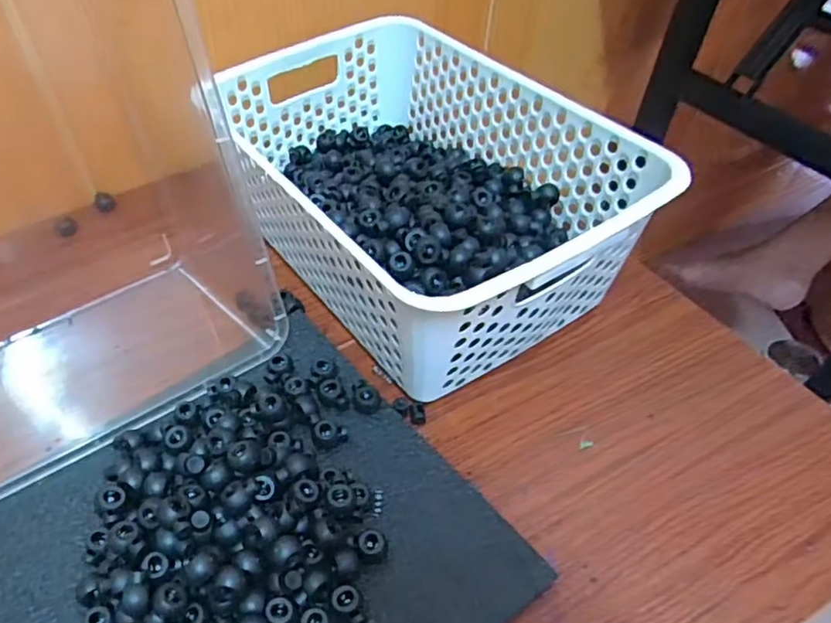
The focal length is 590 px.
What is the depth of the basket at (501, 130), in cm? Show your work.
Edges: (308, 39), (568, 326)
Real size ≈ 28.7 cm
Apparent size = √((568 − 308)² + (326 − 39)²) = 387 px
Depth = focal length × real size / apparent size = 590 × 28.7 / 387 = 43.8 cm
